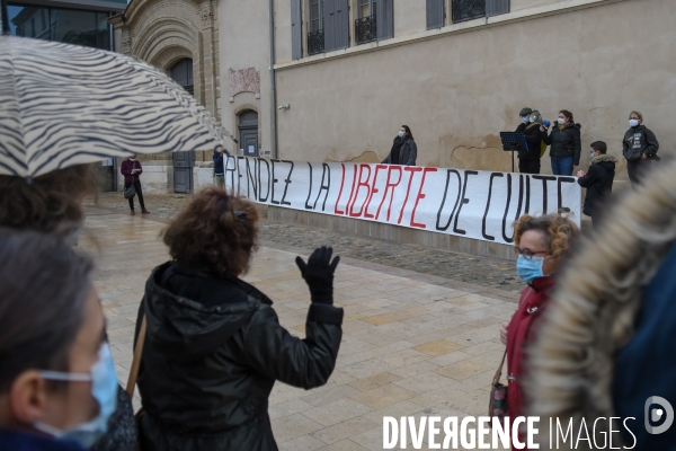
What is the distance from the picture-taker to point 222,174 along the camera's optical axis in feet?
69.4

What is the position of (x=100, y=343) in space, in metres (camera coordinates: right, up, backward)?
(-0.45, -0.22, -1.27)

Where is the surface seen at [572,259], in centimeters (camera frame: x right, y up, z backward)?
(32, -5, -91)

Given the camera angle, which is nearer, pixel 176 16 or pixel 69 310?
pixel 69 310

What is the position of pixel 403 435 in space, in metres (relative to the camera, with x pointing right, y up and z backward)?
(0.42, -1.34, -4.29)

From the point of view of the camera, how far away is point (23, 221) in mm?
1935

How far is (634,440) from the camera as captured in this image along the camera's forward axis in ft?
2.79

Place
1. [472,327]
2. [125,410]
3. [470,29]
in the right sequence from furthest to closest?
1. [470,29]
2. [472,327]
3. [125,410]

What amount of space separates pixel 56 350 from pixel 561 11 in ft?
43.9

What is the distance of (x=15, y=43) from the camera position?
2.20m

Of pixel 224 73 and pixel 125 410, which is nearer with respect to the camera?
pixel 125 410

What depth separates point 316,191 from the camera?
13.6 m

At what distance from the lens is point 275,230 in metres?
13.6

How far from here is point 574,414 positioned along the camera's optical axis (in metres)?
0.90

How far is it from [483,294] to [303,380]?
5.80 meters

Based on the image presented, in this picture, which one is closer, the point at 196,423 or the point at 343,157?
the point at 196,423

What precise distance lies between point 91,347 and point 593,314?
2.71 feet

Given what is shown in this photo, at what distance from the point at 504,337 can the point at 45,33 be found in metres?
27.4

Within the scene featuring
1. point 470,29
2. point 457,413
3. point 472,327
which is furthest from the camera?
point 470,29

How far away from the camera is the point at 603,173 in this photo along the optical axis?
9539mm

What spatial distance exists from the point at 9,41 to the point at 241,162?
1371cm

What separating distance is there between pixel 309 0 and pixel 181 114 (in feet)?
59.5

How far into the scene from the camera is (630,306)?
2.77ft
